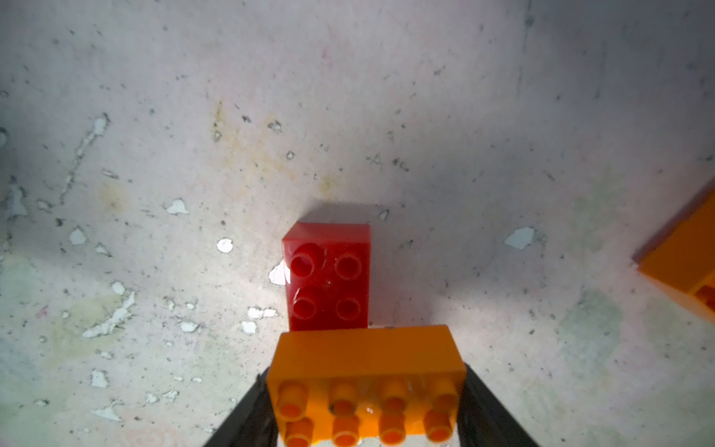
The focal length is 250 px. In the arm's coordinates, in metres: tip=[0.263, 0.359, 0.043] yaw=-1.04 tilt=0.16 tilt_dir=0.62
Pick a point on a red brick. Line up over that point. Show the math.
Red brick: at (329, 278)
Going straight down, the gripper lands at: (362, 373)
Error right in the image ≈ -0.012 m
Error up in the image ≈ 0.035 m
Image right, in the arm's axes = (cos(yaw), sin(yaw)) = (cos(-1.04), sin(-1.04)) = (0.506, -0.862)
Image up, in the arm's axes = (-sin(yaw), cos(yaw)) = (0.862, 0.506)
Move = error right × image right + error up × image up = -0.012 × (0.506, -0.862) + 0.035 × (0.862, 0.506) = (0.024, 0.028) m
New position = tip + move = (0.263, 0.359) + (0.024, 0.028) = (0.287, 0.387) m
Length of the move = √(0.024² + 0.028²) = 0.037 m
Already lined up (within 0.02 m)? 0.037 ≥ 0.02, so no
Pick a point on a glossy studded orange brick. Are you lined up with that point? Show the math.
Glossy studded orange brick: at (368, 358)
Going straight down, the gripper lands at: (362, 373)
Error right in the image ≈ 0.002 m
Error up in the image ≈ 0.015 m
Image right, in the arm's axes = (cos(yaw), sin(yaw)) = (cos(-1.04), sin(-1.04)) = (0.506, -0.862)
Image up, in the arm's axes = (-sin(yaw), cos(yaw)) = (0.862, 0.506)
Move = error right × image right + error up × image up = 0.002 × (0.506, -0.862) + 0.015 × (0.862, 0.506) = (0.014, 0.006) m
New position = tip + move = (0.263, 0.359) + (0.014, 0.006) = (0.277, 0.365) m
Length of the move = √(0.014² + 0.006²) = 0.015 m
Lined up (within 0.02 m)? 0.015 < 0.02, so yes
